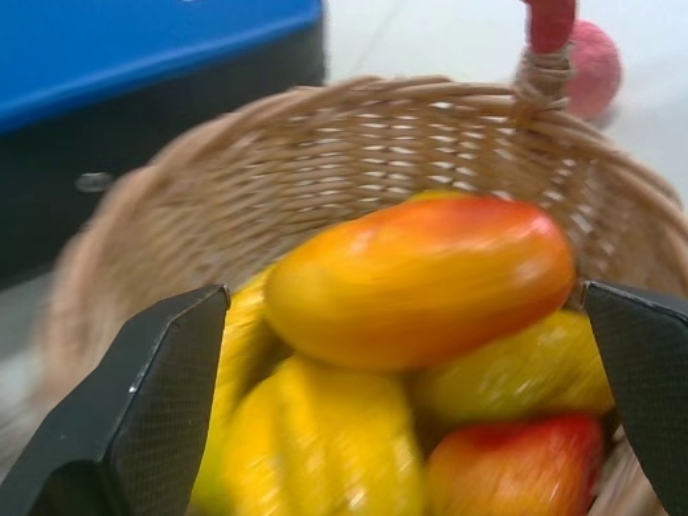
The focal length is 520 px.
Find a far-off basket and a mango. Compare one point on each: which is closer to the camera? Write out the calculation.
Far-off basket: pixel (307, 160), depth ≈ 22.1 cm
Mango: pixel (401, 287), depth ≈ 15.2 cm
Compare the depths: 15.2 < 22.1
Closer: mango
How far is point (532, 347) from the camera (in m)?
0.161
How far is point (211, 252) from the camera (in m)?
0.221
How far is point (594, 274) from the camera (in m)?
0.190
